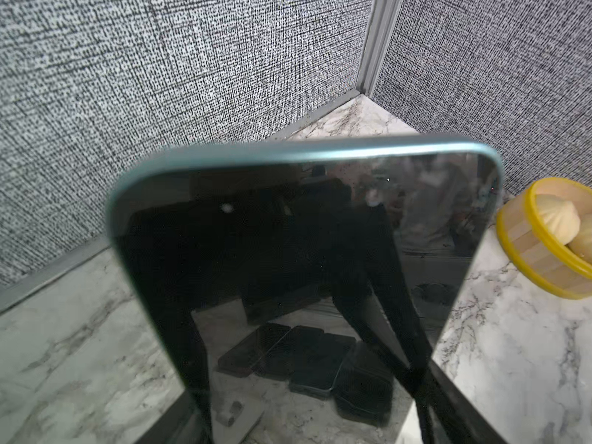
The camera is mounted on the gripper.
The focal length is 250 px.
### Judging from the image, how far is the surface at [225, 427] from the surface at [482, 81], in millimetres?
582

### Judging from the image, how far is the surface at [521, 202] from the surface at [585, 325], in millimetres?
174

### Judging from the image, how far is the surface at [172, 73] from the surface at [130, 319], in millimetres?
261

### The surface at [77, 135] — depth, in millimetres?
279

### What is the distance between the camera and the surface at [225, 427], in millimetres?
72

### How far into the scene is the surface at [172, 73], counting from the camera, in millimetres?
306

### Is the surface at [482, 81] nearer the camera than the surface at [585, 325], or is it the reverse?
surface at [585, 325]

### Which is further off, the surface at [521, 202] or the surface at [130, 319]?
surface at [521, 202]

